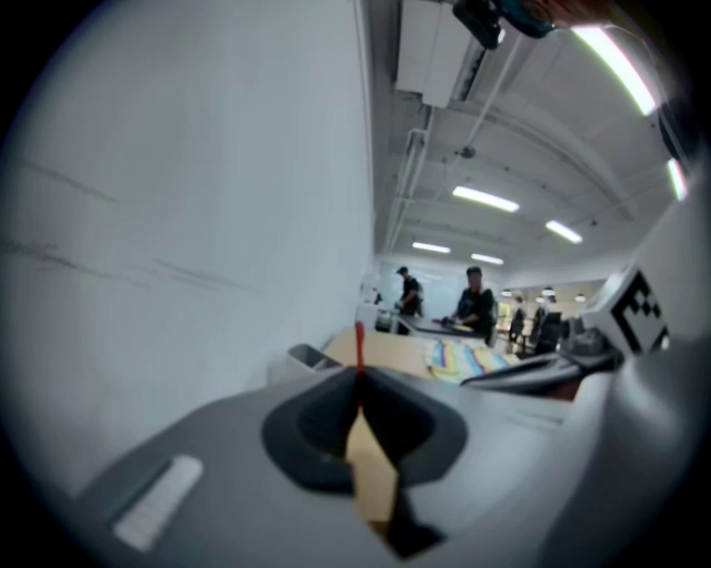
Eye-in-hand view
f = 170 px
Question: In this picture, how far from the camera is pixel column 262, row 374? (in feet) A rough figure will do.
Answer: 1

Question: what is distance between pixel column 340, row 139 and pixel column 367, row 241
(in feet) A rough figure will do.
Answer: 6

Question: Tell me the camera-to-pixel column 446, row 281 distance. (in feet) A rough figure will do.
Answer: 16

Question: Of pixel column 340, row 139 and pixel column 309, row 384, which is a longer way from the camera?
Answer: pixel column 340, row 139

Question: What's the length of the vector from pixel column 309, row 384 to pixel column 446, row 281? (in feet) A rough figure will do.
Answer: 18

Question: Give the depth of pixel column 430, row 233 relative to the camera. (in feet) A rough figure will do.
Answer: 16

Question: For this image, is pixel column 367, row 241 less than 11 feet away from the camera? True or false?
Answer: true

